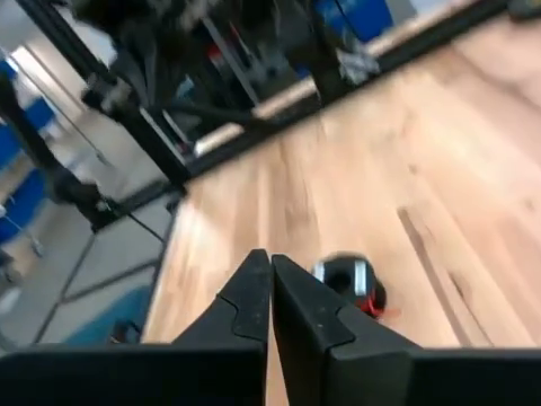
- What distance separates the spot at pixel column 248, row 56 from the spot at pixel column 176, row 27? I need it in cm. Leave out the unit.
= 247.7
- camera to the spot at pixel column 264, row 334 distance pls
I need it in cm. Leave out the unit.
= 6.1
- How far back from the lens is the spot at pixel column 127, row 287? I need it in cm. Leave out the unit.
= 209.3
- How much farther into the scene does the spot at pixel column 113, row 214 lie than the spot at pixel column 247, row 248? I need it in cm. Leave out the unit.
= 32.7
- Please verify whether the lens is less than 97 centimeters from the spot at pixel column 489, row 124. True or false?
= True.
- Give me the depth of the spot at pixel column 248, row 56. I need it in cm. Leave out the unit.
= 262.1
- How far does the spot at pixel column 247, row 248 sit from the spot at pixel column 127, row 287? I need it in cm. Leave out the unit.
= 183.8
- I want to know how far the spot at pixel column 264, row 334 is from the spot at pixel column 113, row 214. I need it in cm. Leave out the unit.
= 85.6
